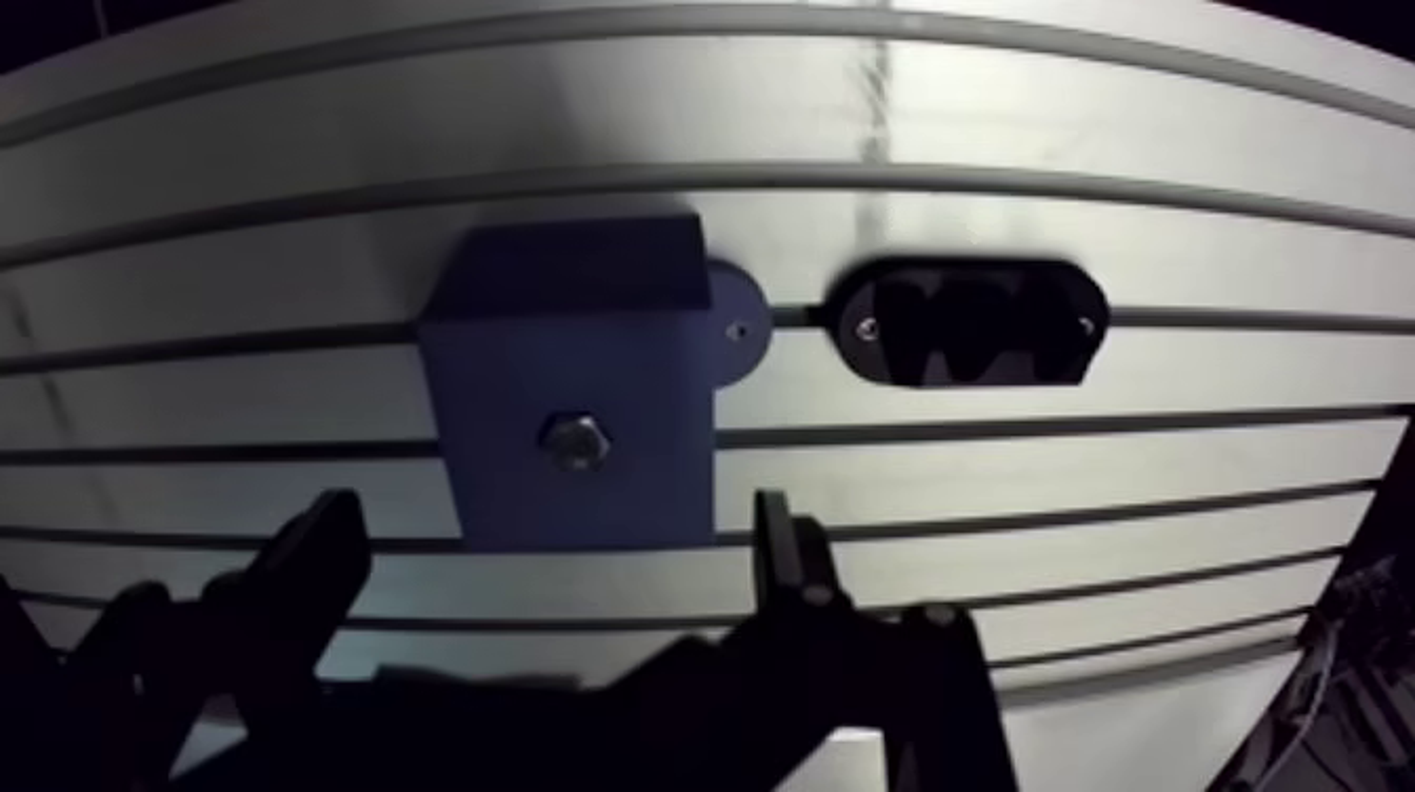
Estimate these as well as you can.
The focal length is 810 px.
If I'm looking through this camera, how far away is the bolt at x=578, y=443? Close to 0.211m.
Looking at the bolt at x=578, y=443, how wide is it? About 0.018m, judging by the image.
